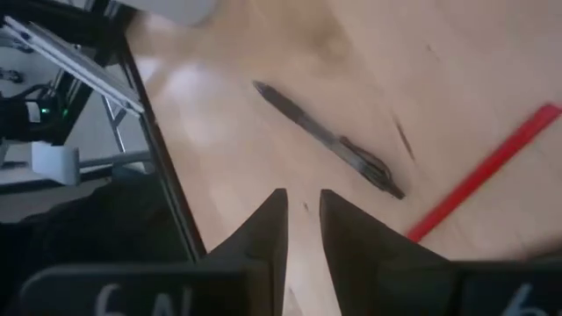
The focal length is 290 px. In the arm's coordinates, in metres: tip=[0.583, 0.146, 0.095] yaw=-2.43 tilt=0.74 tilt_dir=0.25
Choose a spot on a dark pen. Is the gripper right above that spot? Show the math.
Dark pen: at (370, 166)
Spot straight below the gripper: (387, 180)
Error right in the picture ≈ -0.010 m
Error up in the picture ≈ 0.008 m
Picture right, in the arm's axes = (cos(yaw), sin(yaw)) = (cos(-2.43), sin(-2.43)) = (-0.757, -0.653)
Picture up, in the arm's axes = (-sin(yaw), cos(yaw)) = (0.653, -0.757)
Move = error right × picture right + error up × picture up = -0.010 × (-0.757, -0.653) + 0.008 × (0.653, -0.757) = (0.013, 0.000) m
Goal = tip + move = (0.583, 0.146) + (0.013, 0.000) = (0.596, 0.146) m
Distance to move = √(0.013² + 0.000²) = 0.013 m
Lined up (within 0.02 m)? 0.013 < 0.02, so yes
